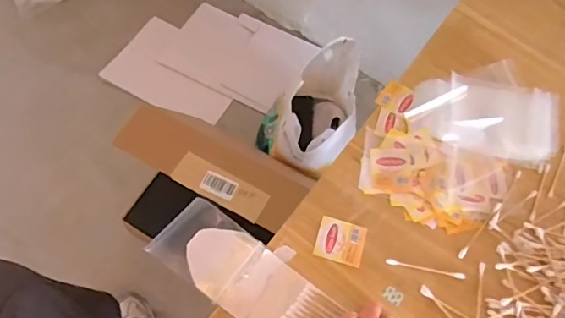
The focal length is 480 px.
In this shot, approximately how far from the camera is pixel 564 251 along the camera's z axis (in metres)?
0.457

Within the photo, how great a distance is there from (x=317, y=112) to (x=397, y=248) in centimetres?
69.2

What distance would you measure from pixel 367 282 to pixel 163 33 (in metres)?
1.189

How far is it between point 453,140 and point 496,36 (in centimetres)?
19.0

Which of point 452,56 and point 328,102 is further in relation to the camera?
point 328,102

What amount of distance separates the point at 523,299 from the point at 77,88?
1346 mm

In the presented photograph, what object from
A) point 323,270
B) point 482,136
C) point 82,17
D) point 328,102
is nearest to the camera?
point 323,270

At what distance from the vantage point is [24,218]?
1.247 metres

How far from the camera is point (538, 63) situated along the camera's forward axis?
587 millimetres

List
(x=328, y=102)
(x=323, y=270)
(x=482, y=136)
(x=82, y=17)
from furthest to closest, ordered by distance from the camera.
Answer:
(x=82, y=17), (x=328, y=102), (x=482, y=136), (x=323, y=270)

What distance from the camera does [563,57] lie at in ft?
1.945

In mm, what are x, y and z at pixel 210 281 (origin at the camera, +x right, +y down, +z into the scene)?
(-64, 109, 427)

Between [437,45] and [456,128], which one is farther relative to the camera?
[437,45]

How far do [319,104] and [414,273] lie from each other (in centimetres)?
71.3

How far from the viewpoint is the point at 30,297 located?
1.569ft

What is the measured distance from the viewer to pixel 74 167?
4.233 feet

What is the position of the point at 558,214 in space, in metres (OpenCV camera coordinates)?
(0.282, 0.057, 0.490)

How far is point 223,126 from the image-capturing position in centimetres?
128.7

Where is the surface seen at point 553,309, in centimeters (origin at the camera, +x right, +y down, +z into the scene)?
(24.7, 13.7, 43.7)

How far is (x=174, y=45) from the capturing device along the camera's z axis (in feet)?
4.731

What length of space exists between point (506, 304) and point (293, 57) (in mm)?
1080

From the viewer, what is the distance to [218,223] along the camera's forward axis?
0.449 m

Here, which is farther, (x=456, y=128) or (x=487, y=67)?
(x=487, y=67)
